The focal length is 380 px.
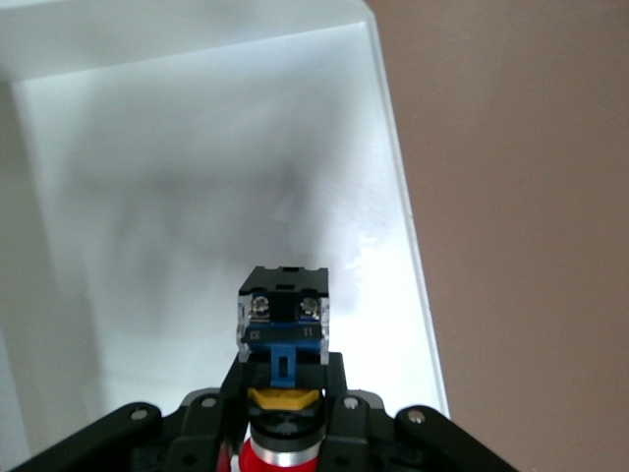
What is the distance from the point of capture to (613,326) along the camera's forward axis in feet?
1.158

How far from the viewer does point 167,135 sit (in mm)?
226

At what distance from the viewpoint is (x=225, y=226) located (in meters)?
0.227

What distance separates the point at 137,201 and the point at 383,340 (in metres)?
0.171

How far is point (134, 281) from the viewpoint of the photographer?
0.748 ft

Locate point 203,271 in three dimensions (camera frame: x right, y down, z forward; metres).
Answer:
(-0.068, 0.021, 0.228)

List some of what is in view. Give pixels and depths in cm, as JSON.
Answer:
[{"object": "button", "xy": [282, 324], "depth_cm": 13.3}]

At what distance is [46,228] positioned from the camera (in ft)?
0.740

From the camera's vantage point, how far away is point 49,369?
226 mm

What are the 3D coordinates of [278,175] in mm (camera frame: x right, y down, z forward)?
(-23, -37, 226)

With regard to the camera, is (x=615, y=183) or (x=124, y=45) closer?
(x=124, y=45)

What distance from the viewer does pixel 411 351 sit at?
0.758 ft

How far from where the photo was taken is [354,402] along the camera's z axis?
0.117 m

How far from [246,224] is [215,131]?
5.8 cm

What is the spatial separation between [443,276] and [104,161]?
288mm

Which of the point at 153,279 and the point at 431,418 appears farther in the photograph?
the point at 153,279

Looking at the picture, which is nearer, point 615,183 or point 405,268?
point 405,268

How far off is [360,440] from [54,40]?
246mm
